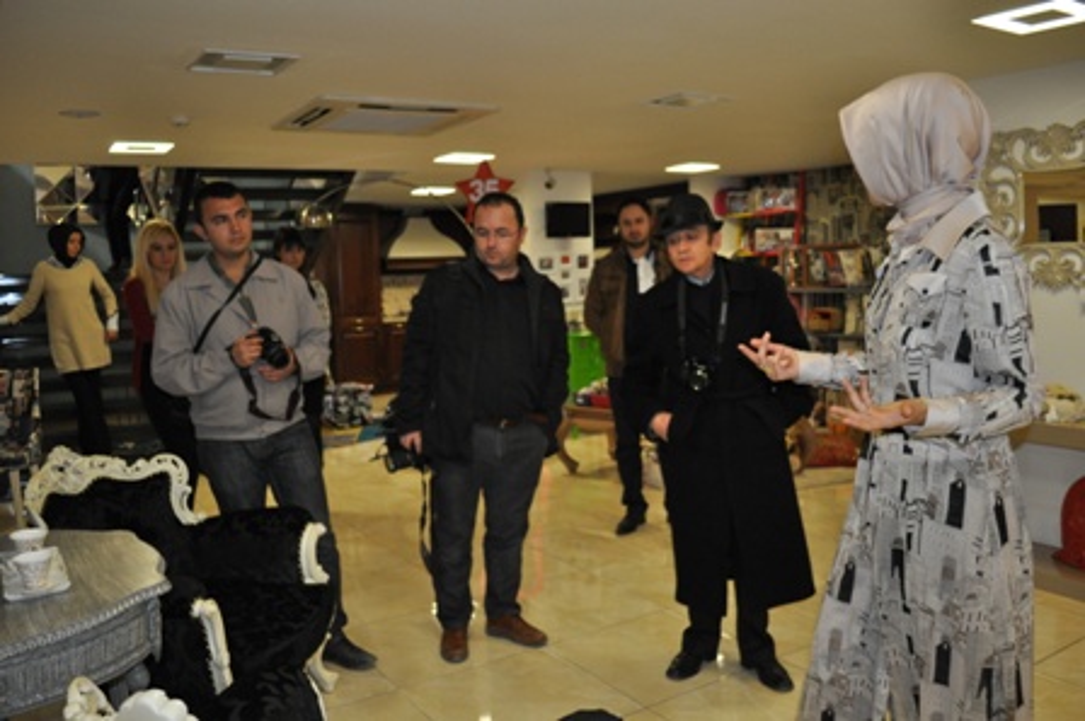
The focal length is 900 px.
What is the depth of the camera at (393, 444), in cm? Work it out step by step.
Edges: (387, 406), (422, 469)
Actual span across the line of sight ~ 27.1 cm
Span in pixels = sqrt((422 - 387)**2 + (469 - 406)**2) = 72 px
Distance from the camera = focal length * actual span / span in pixels = 900 * 27.1 / 72 = 338.8 cm
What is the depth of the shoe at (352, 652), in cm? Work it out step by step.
Edges: (325, 643), (376, 663)
Actual span across the line of sight ~ 20.5 cm
Span in pixels = sqrt((376 - 325)**2 + (663 - 643)**2) = 55 px
Distance from the camera = focal length * actual span / span in pixels = 900 * 20.5 / 55 = 335.5 cm
